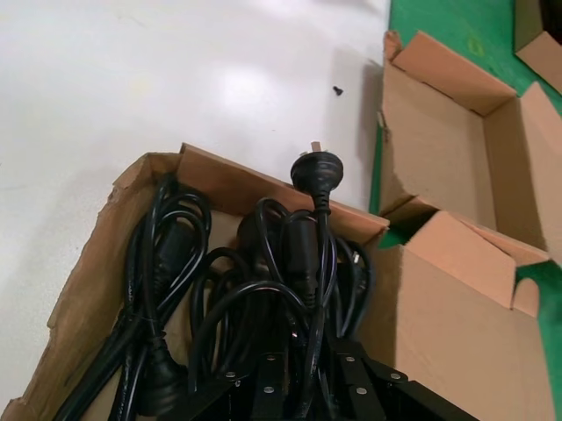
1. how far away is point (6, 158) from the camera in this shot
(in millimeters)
Approx. 238 mm
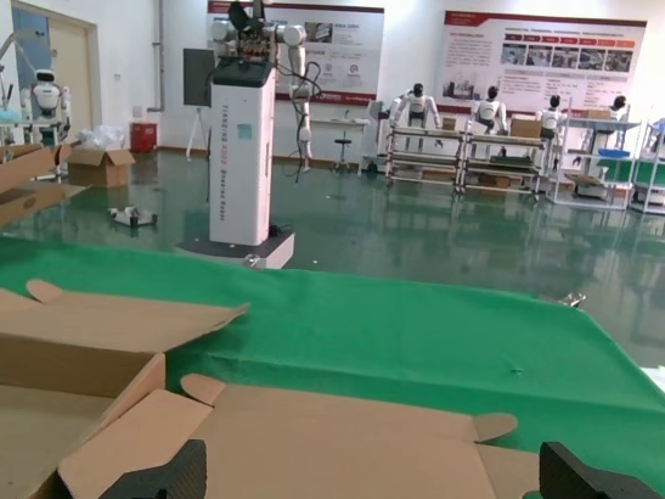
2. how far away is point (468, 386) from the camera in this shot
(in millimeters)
Approx. 510 mm
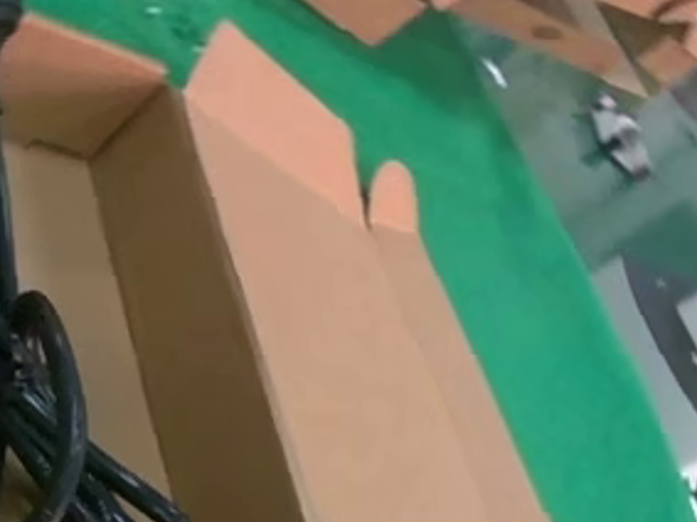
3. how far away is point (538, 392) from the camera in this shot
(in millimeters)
Approx. 554 mm
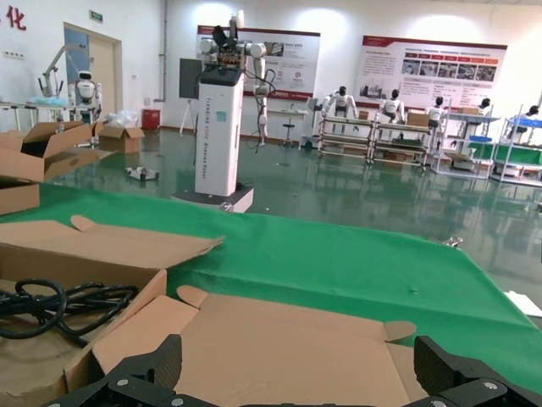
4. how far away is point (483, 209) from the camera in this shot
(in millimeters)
Approx. 4153 mm
